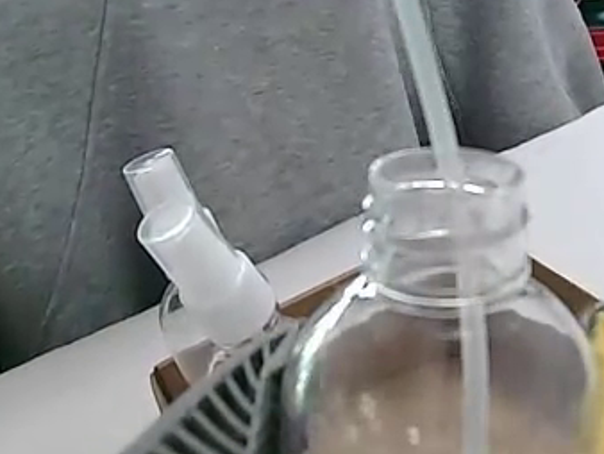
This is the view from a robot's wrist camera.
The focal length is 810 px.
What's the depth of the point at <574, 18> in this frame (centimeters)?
61.3 cm from the camera.
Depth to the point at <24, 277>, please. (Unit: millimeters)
Close to 512 mm.
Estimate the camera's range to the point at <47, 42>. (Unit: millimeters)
449 mm.
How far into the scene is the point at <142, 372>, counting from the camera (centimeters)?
About 44.5 cm.
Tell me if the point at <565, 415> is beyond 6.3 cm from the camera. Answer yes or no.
yes
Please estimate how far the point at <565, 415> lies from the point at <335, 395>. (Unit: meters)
That's roughly 0.029 m.
